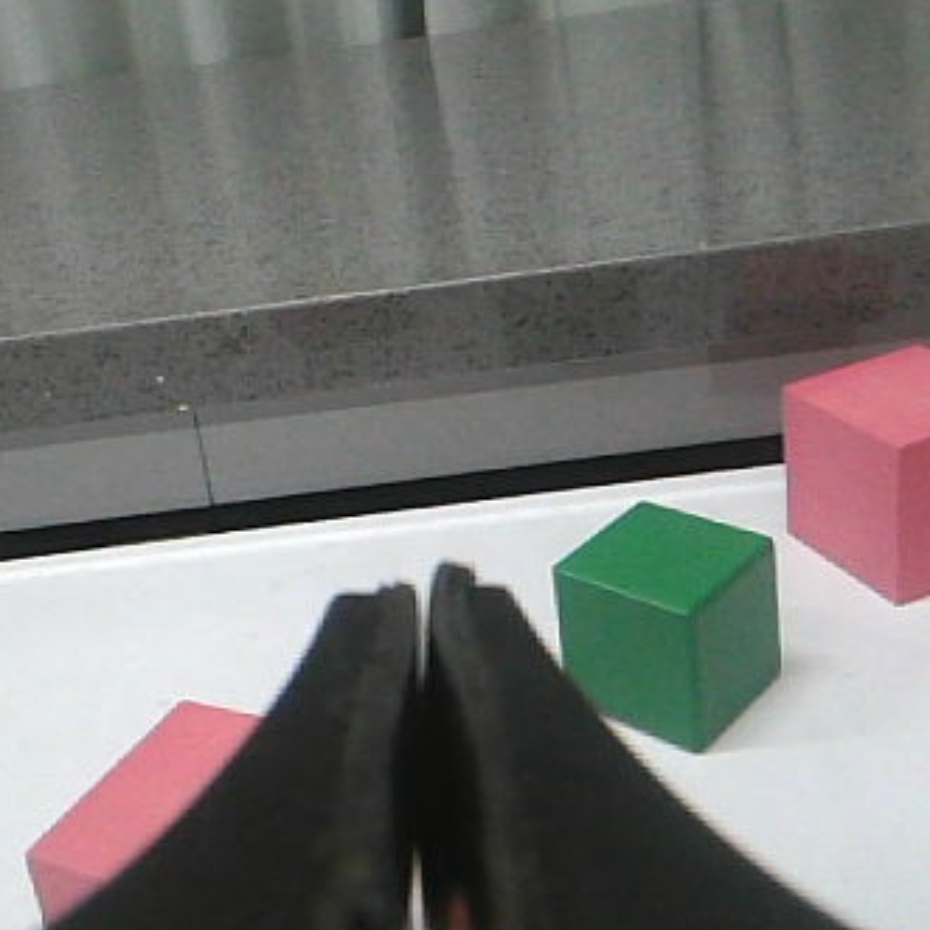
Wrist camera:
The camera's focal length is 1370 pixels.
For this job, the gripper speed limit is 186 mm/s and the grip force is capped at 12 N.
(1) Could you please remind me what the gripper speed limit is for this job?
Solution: The gripper speed limit is 186 mm/s.
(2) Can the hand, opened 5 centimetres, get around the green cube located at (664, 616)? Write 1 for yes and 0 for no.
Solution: 0
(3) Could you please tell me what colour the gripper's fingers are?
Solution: Black
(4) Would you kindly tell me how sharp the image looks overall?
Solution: Slightly soft and grainy
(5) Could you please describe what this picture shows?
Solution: A dark two-fingered gripper points over a white surface with a green cube and two pink blocks, in front of a speckled grey ledge.
